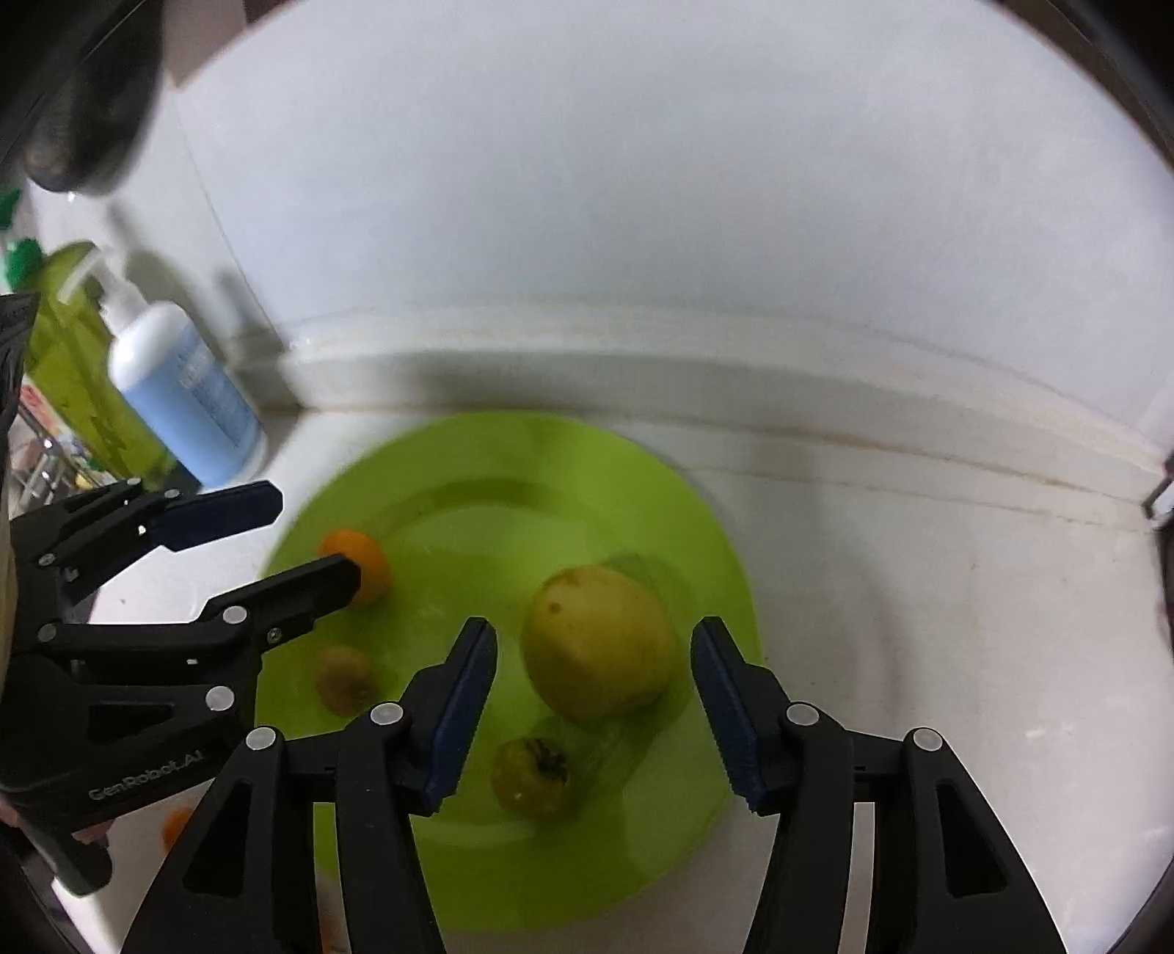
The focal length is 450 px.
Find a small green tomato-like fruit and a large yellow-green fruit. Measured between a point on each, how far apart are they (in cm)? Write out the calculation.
Small green tomato-like fruit: pixel (529, 778), depth ≈ 11.8 cm
Large yellow-green fruit: pixel (599, 643), depth ≈ 12.3 cm
Difference in the image plane ≈ 4.9 cm
Depth difference = 12.3 − 11.8 = 0.5 cm
Distance = √(difference in the image plane² + depth difference²) = √(4.9² + 0.5²) = 4.9 cm
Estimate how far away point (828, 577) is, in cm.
17.8
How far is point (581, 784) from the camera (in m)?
0.134
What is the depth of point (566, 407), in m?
0.234
